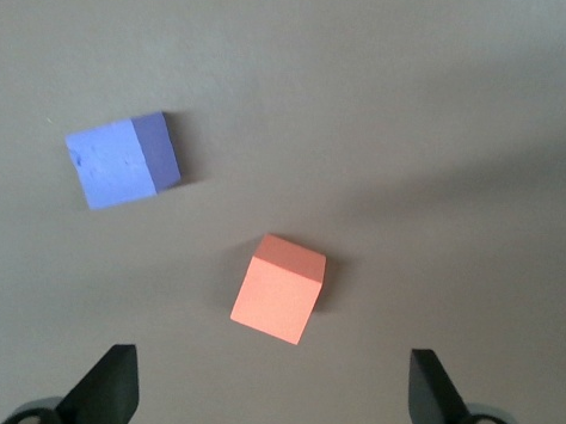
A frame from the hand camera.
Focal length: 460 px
If a text caption were centered exactly between the loose orange block near (x=278, y=292) and the loose purple block near (x=124, y=160), on which side of the caption would the loose orange block near (x=278, y=292) be: left or right?
=> right
Does a tool sliding straight from the loose purple block near (x=124, y=160) to the loose orange block near (x=278, y=292) move toward the image's right edge?
=> yes
